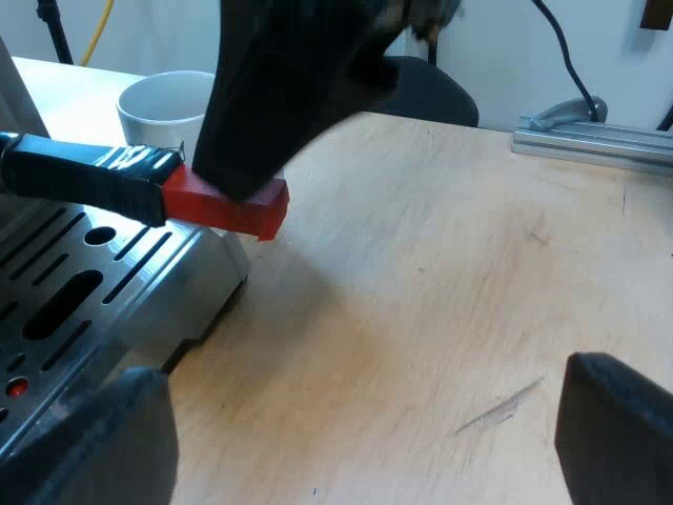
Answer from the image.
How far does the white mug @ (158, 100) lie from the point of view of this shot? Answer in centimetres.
Approximately 48.5cm
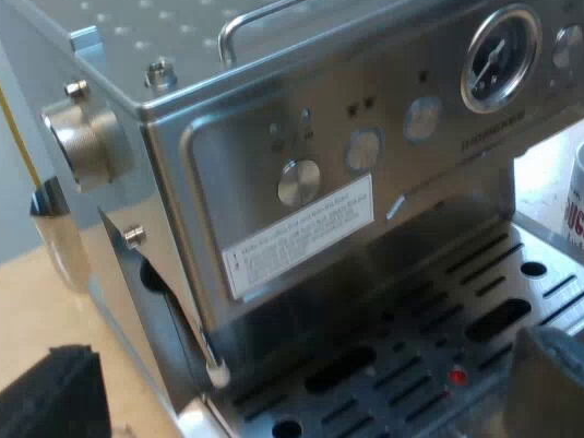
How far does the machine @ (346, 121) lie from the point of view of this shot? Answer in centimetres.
Approximately 24.4cm
